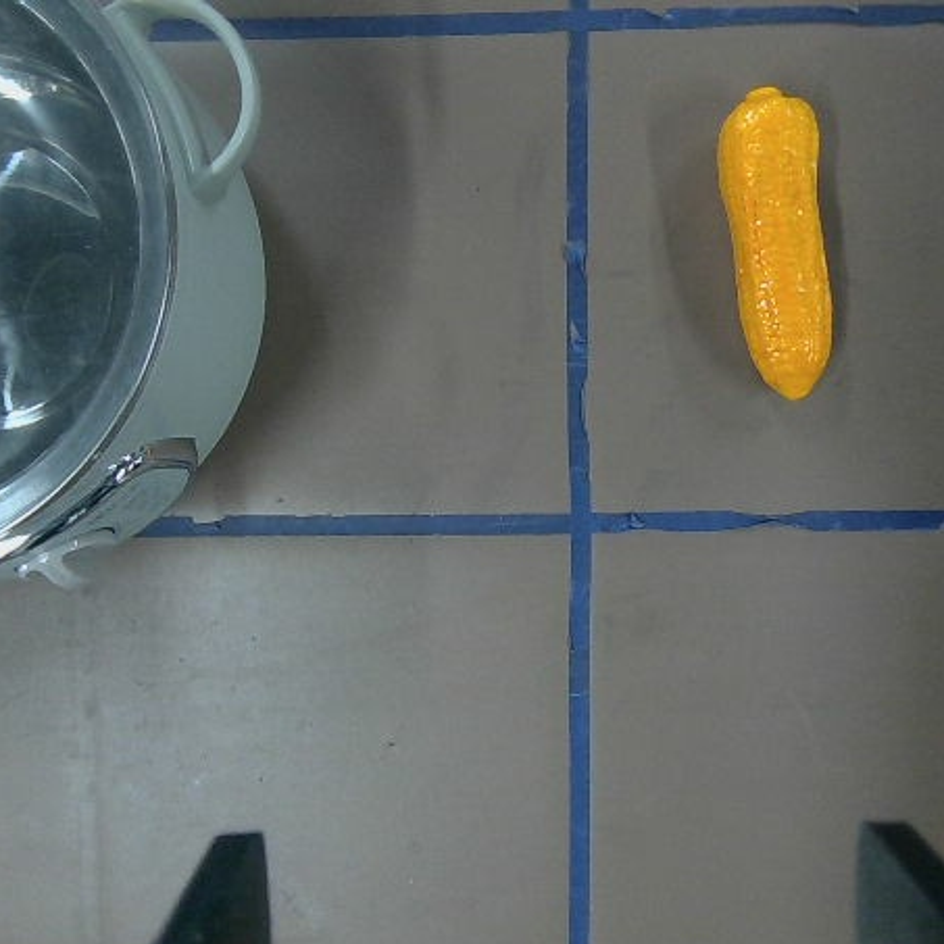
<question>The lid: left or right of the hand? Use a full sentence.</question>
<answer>To grasp the lid, the jaws have to slide left.</answer>
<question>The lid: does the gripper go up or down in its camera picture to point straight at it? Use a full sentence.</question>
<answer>Aiming the end effector at the lid requires, in the camera image, a move up.</answer>
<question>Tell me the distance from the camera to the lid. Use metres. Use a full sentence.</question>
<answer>From the lens, the lid is about 0.356 m away.</answer>
